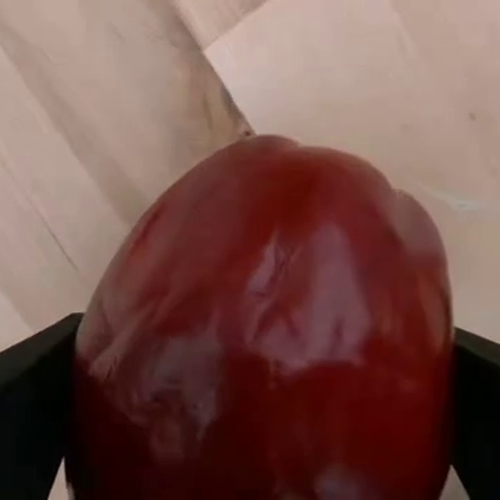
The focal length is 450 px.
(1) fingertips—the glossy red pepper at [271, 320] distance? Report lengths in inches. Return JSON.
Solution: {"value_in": 1.8}
